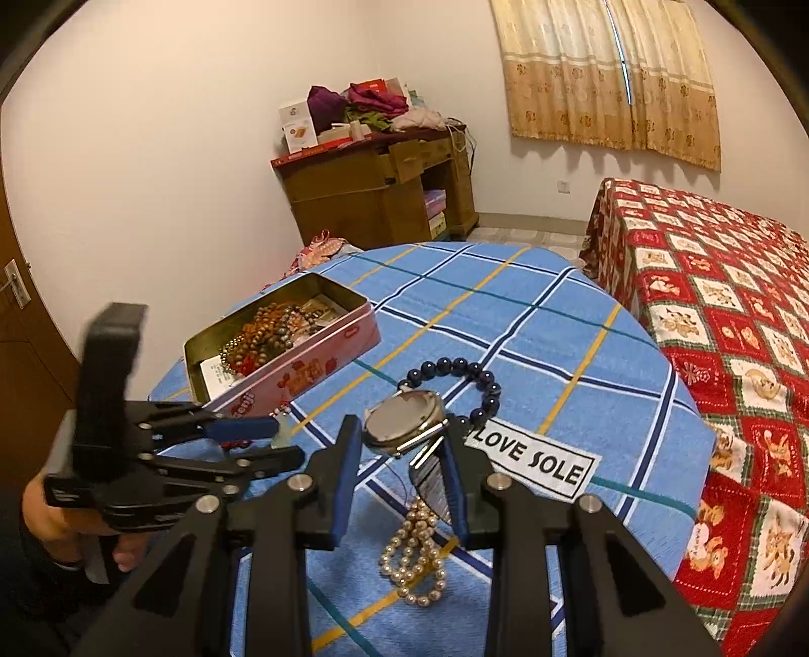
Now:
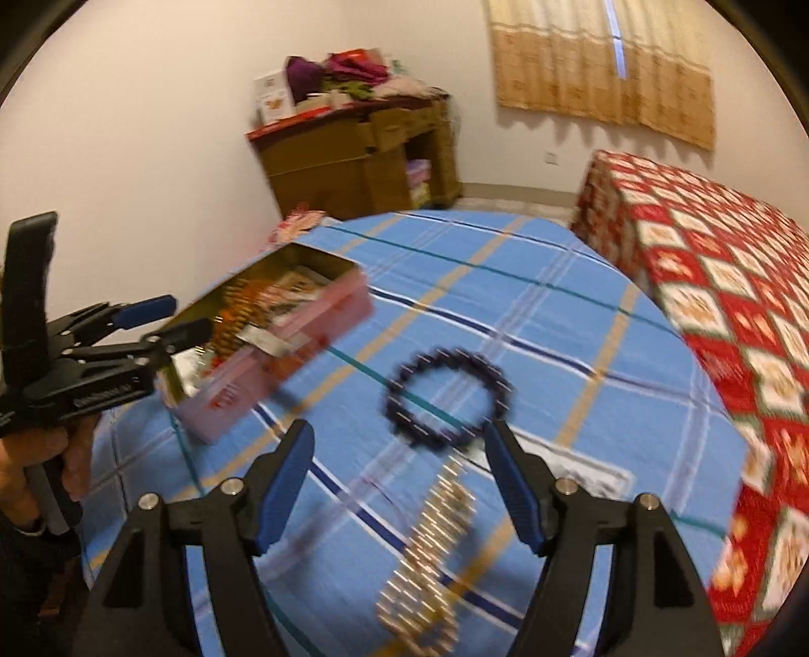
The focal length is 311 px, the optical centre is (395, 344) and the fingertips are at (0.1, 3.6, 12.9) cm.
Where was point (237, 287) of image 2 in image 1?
[267, 309]
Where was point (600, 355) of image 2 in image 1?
[579, 363]
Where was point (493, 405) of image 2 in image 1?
[483, 402]
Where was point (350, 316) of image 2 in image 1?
[356, 342]
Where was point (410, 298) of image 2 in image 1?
[420, 318]
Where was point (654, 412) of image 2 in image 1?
[624, 408]
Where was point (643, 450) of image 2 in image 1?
[611, 438]
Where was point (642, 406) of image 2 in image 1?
[614, 403]
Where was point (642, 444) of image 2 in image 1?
[611, 433]
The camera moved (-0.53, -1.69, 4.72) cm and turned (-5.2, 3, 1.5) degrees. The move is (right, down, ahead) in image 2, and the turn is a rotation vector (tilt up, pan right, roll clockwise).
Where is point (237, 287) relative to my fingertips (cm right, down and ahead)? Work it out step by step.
Same point in image 1: (267, 309)
Lens distortion: too large to triangulate
Estimated depth ≈ 28.6 cm
Right of the camera ≈ -16.1 cm
Down from the camera ≈ -5.9 cm
Offset = (right, down, depth) − fingertips = (-16.1, -5.9, 28.6) − (0.1, 3.6, 12.9) = (-16.2, -9.5, 15.7) cm
Between the fingers? no
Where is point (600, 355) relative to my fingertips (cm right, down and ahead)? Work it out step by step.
Same point in image 1: (579, 363)
Lens distortion: too large to triangulate
Estimated depth ≈ 18.7 cm
Right of the camera ≈ 14.7 cm
Down from the camera ≈ 0.7 cm
Offset = (right, down, depth) − fingertips = (14.7, 0.7, 18.7) − (0.1, 3.6, 12.9) = (14.6, -2.9, 5.8) cm
Between the fingers? no
